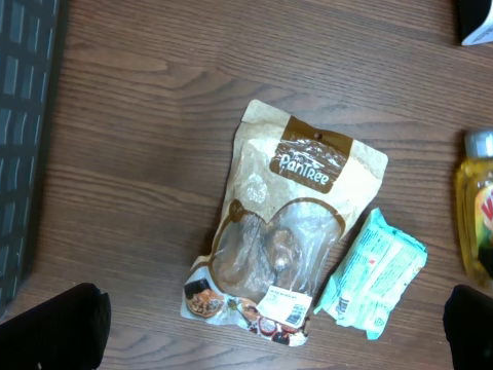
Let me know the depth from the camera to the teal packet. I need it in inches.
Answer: 13.3in
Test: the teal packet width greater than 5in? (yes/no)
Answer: no
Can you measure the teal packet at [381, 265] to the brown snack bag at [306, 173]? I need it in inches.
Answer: 4.8in
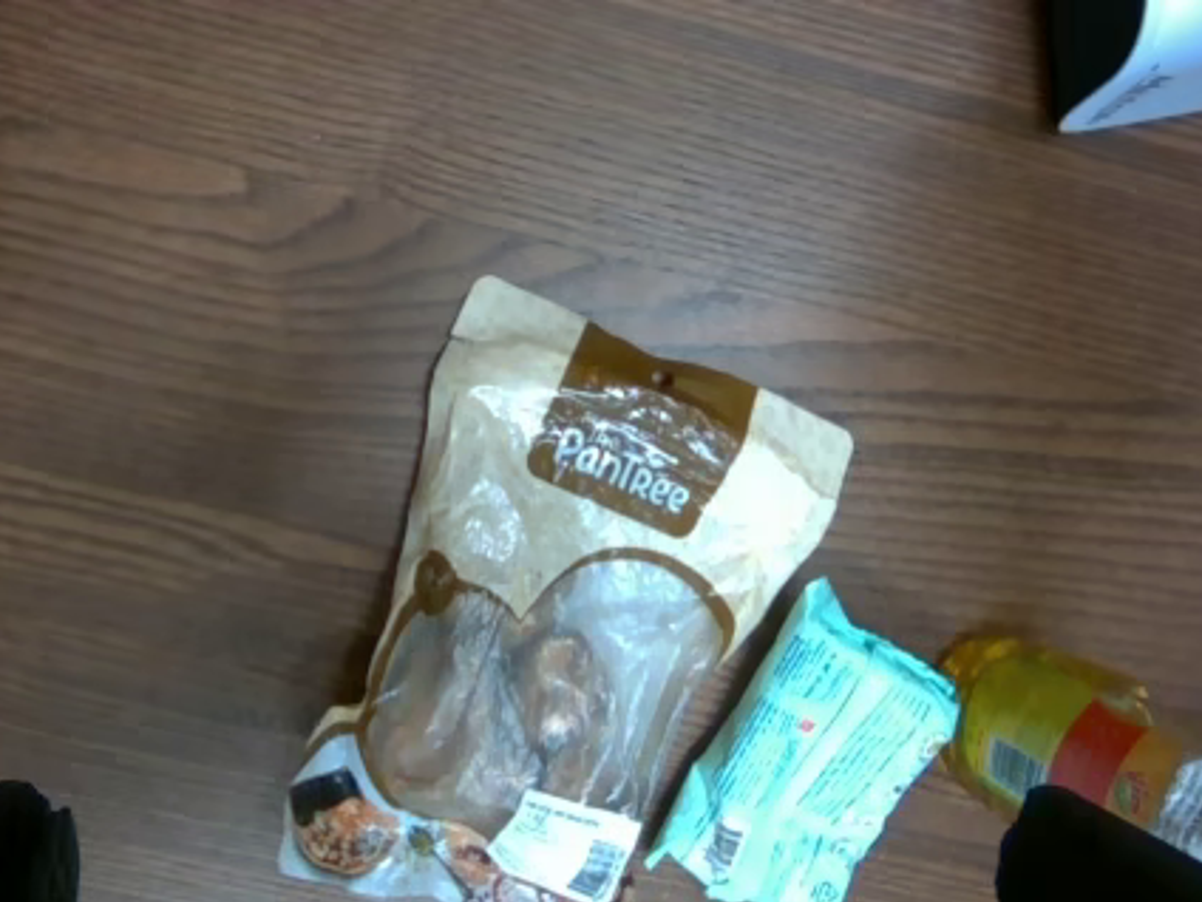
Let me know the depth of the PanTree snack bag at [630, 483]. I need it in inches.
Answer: 13.1in
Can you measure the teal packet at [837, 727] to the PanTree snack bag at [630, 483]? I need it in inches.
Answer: 4.6in
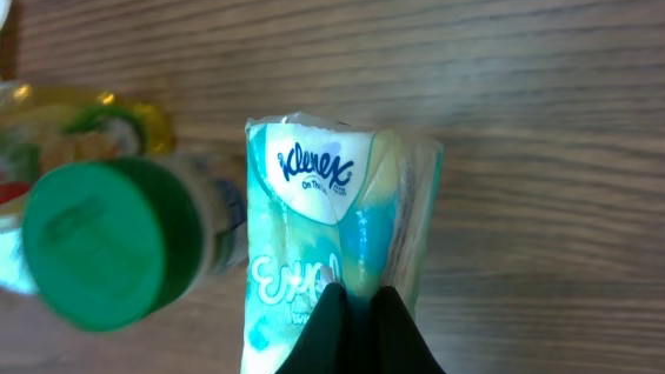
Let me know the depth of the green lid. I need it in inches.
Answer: 5.5in
